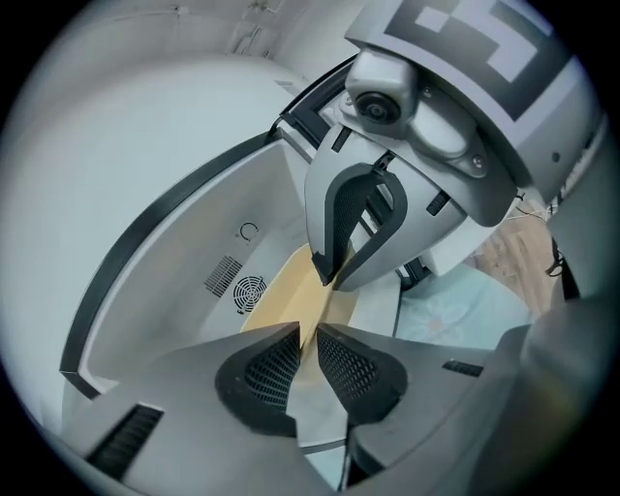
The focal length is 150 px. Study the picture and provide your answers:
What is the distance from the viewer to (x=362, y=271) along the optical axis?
0.112m

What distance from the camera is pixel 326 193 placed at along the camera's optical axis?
0.109 m

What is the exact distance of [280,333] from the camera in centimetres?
7.1

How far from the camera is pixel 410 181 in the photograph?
0.080m

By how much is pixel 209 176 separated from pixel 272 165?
12.2 centimetres

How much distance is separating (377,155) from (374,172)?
12 millimetres

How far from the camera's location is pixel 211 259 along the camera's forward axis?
281mm

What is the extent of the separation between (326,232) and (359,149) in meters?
0.067

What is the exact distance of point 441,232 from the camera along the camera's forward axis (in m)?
0.077

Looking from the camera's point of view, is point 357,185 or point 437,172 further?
point 357,185

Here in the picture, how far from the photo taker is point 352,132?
89 mm

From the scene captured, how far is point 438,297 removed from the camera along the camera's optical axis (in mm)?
278

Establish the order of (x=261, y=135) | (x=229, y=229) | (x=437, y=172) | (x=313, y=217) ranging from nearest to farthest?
(x=437, y=172) → (x=313, y=217) → (x=261, y=135) → (x=229, y=229)

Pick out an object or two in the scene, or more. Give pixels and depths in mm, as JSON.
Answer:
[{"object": "round fan vent", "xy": [249, 289], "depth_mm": 311}, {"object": "thin yellow wall", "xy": [282, 291], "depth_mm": 196}]

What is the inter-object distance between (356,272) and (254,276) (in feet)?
0.909

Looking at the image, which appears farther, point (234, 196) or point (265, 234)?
point (265, 234)

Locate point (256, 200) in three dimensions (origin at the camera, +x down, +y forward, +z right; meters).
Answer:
(-0.108, 0.309, -0.123)

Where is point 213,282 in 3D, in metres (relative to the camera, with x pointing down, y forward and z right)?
(0.074, 0.275, -0.207)
